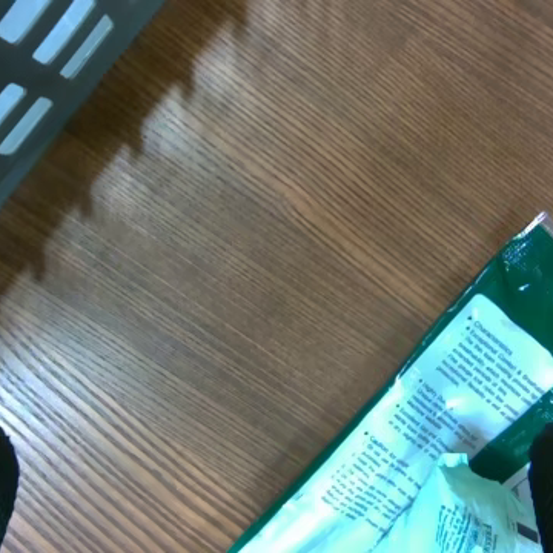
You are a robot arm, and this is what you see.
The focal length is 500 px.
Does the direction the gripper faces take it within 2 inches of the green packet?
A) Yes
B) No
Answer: B)
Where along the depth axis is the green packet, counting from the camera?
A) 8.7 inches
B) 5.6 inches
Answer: A)
